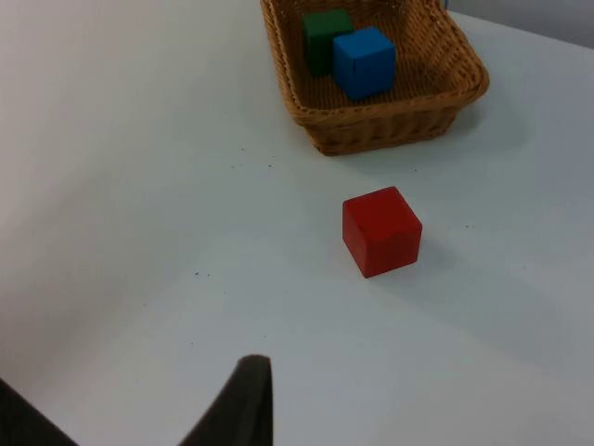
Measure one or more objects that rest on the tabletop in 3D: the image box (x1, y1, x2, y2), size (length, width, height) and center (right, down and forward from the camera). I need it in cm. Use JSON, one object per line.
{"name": "red cube", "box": [342, 187, 422, 278], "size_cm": [5.1, 4.9, 5.1], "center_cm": [6.8, 1.1, 47.3]}

